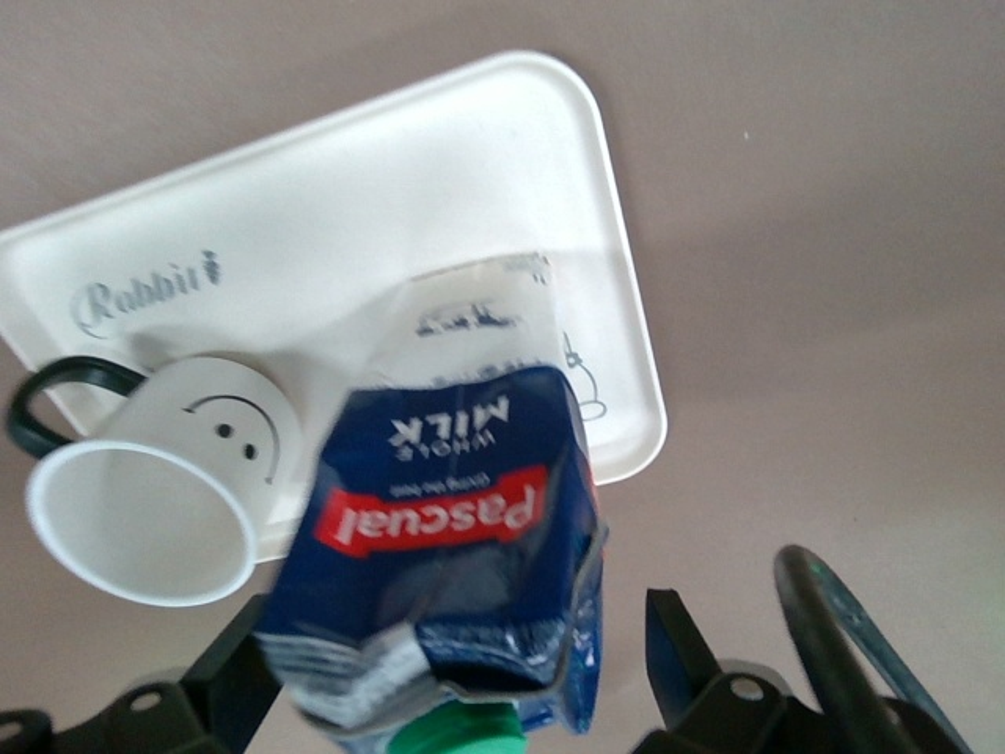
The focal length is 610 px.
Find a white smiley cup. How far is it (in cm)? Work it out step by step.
Location: (151, 506)
Edge pixels: (153, 374), (153, 603)
Apparent size = 603 - 374 = 229 px
Actual size ≈ 10.8 cm
Depth = focal length * actual size / apparent size = 610 * 10.8 / 229 = 28.8 cm
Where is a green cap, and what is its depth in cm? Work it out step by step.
Location: (456, 729)
Edge pixels: (405, 727), (520, 727)
Apparent size = 520 - 405 = 115 px
Actual size ≈ 2.3 cm
Depth = focal length * actual size / apparent size = 610 * 2.3 / 115 = 12.2 cm
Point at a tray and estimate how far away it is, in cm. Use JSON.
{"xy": [256, 255], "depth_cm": 29.0}
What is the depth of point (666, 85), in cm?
25.4
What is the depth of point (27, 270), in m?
0.29
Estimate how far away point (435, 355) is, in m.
0.21
